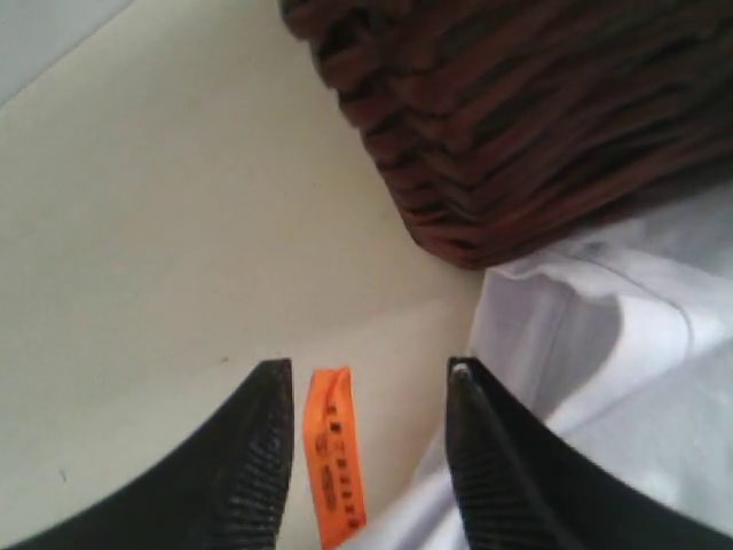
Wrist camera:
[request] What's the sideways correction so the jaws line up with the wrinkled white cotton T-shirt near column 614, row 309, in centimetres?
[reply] 5.9 to the right
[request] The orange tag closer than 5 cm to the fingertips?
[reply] yes
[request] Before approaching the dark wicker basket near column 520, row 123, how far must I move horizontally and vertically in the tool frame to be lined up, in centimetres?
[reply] 3.1 to the right, 5.5 up
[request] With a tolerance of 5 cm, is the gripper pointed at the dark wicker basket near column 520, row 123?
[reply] no
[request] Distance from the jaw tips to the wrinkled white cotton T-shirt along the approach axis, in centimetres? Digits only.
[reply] 2.3
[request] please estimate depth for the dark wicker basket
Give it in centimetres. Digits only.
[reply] 11.7
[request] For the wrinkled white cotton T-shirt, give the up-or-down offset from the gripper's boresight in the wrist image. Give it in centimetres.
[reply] 1.0 up
